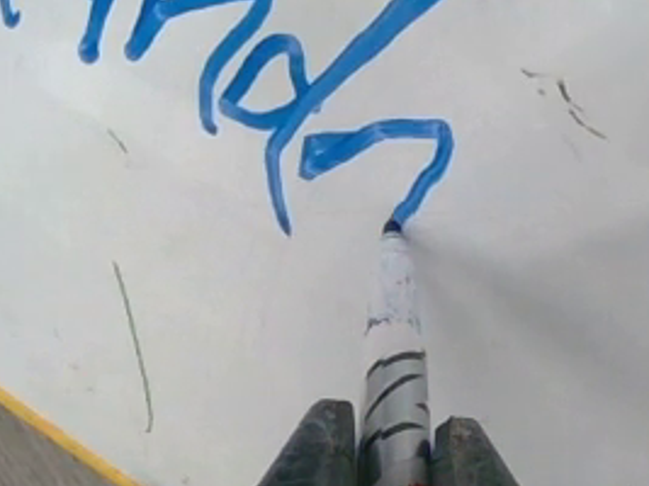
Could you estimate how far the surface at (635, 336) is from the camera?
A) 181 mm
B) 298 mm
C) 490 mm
A) 181 mm
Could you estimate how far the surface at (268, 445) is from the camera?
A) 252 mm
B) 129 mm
A) 252 mm
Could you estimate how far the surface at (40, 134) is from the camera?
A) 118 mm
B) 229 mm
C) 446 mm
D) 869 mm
B) 229 mm
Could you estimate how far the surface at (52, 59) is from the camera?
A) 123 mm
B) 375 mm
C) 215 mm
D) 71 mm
C) 215 mm
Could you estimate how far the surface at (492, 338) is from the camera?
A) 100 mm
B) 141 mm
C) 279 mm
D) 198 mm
D) 198 mm
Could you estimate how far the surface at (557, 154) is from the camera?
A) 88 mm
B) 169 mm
B) 169 mm
